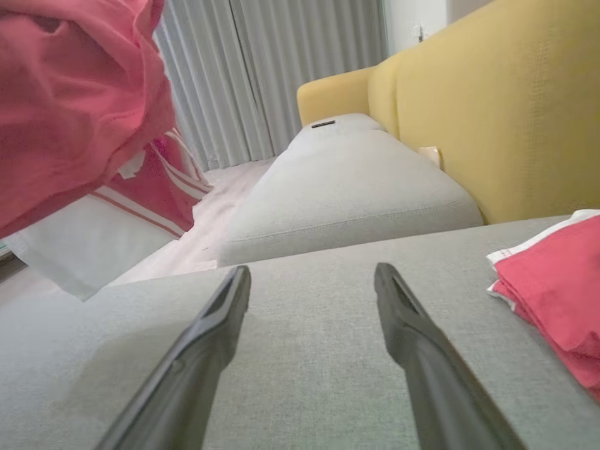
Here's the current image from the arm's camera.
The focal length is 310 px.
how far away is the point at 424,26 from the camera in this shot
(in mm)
1937 mm
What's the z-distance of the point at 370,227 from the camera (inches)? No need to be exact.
24 in
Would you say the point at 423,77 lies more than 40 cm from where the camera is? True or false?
true
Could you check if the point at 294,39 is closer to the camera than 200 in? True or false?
true
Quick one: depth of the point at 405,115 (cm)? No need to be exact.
134 cm
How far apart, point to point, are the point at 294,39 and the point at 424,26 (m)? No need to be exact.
1.82 m
